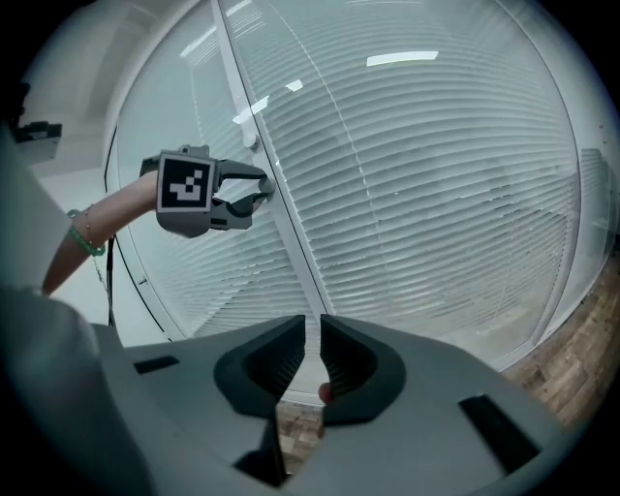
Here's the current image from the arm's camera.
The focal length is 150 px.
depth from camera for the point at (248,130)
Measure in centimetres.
roughly 27.3 centimetres

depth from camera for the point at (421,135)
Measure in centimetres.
roughly 20.7 centimetres

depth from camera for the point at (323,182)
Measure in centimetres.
roughly 28.1 centimetres

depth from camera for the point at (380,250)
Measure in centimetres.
roughly 29.5 centimetres

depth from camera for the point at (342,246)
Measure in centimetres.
roughly 31.1 centimetres

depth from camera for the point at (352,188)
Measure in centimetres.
roughly 27.2 centimetres

